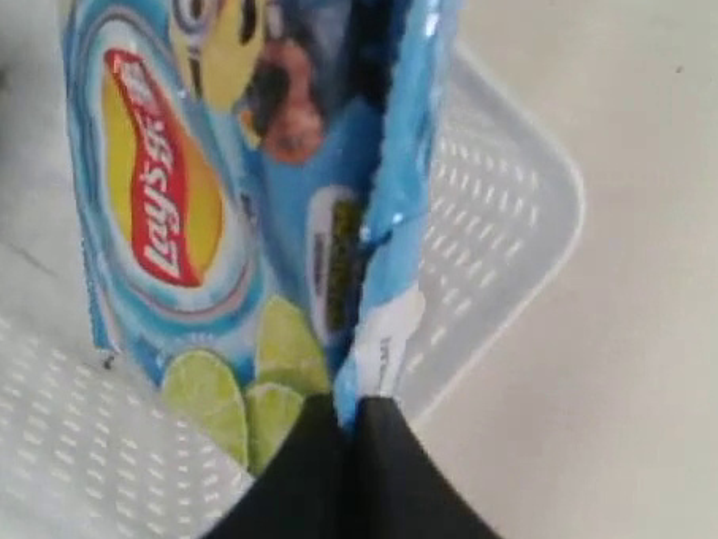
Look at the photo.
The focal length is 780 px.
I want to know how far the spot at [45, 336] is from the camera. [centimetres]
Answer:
Somewhere near 25.3 centimetres.
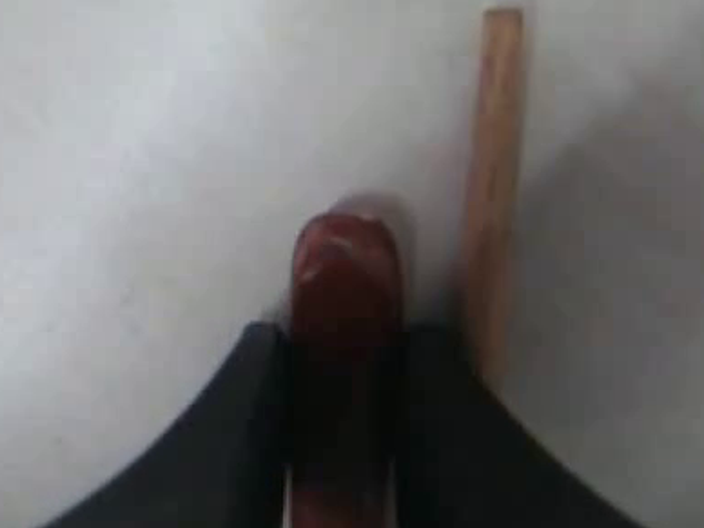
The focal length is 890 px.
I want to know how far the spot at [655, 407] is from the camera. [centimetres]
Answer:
Somewhere near 12.1 centimetres.
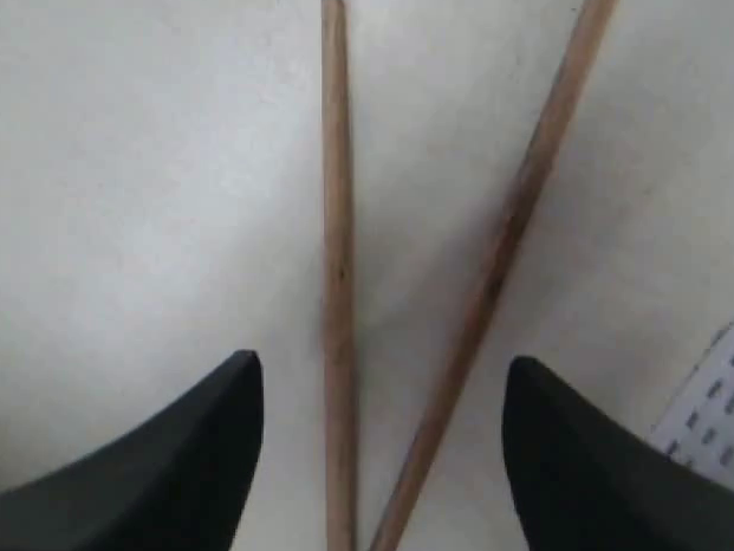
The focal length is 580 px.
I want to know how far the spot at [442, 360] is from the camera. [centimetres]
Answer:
Somewhere near 15.1 centimetres.
